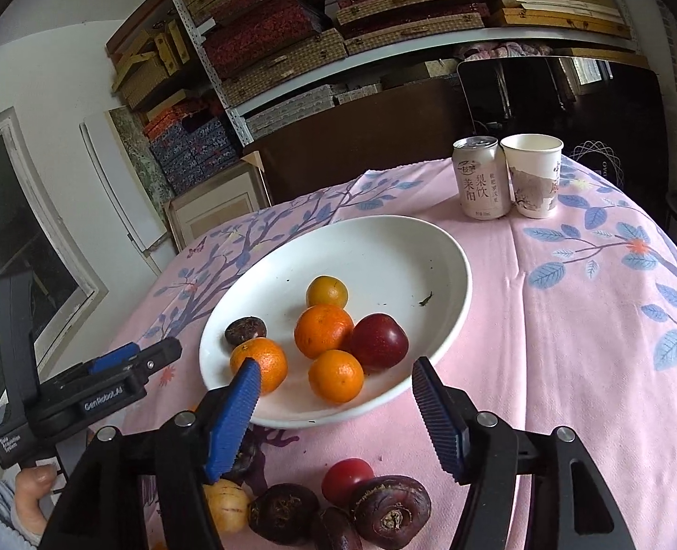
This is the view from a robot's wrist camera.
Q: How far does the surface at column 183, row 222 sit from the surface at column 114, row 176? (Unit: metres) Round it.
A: About 0.48 metres.
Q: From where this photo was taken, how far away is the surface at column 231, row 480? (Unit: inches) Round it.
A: About 6 inches.
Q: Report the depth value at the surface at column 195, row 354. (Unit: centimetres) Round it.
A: 31 centimetres from the camera.
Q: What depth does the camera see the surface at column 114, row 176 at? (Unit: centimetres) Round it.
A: It's 109 centimetres away.
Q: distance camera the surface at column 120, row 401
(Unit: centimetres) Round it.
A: Roughly 12 centimetres from the viewpoint.
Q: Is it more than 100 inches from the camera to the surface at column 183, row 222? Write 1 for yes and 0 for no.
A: 0
